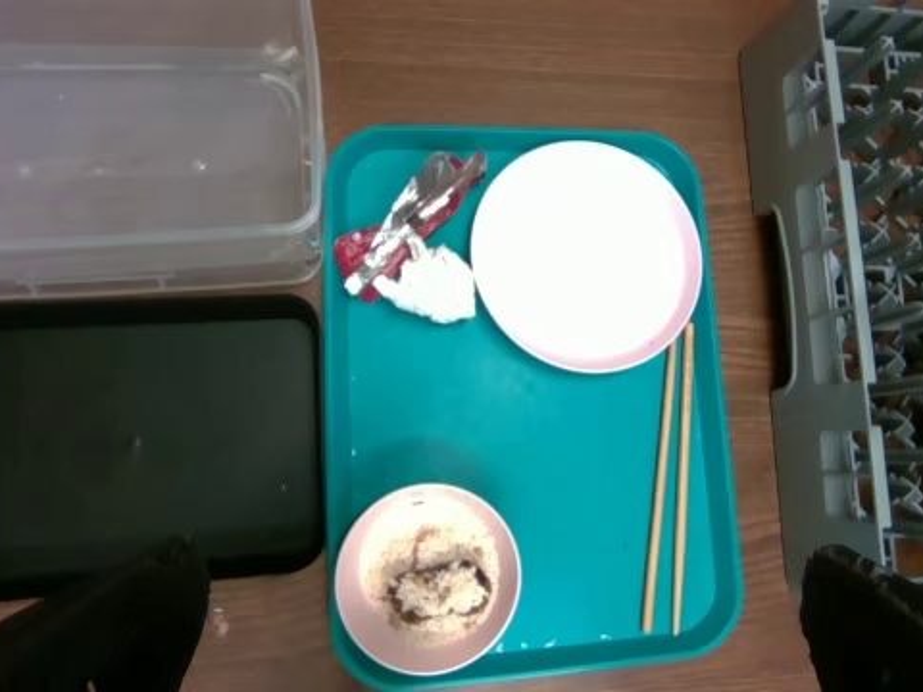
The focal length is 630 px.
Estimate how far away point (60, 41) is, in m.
0.451
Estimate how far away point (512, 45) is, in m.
0.531
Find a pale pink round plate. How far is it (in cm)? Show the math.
Pixel: (585, 229)
Opposite edges: (472, 256), (700, 256)
Size in the image = 700 - 472 = 228 px
Real size ~ 18.4 cm
Distance from the camera = focal length * real size / size in the image = 630 * 18.4 / 228 = 50.8 cm
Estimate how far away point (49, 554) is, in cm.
41.3
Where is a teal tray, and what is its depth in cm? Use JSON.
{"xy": [452, 412], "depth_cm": 47.1}
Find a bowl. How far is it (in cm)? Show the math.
Pixel: (418, 502)
Opposite edges: (335, 580), (520, 580)
Size in the image = 520 - 335 = 185 px
Real size ~ 12.1 cm
Distance from the camera = focal length * real size / size in the image = 630 * 12.1 / 185 = 41.2 cm
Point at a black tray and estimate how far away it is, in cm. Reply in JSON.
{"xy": [106, 423], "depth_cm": 43.1}
